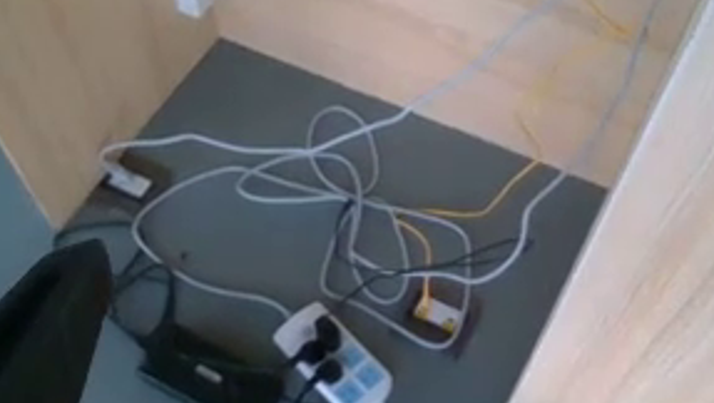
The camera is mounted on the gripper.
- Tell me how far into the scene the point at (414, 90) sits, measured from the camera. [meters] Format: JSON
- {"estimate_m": 1.27}
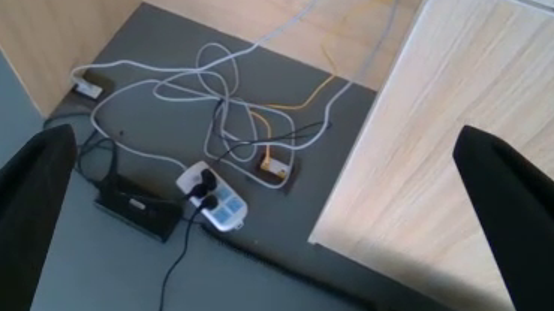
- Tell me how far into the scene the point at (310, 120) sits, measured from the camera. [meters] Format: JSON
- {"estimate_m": 1.20}
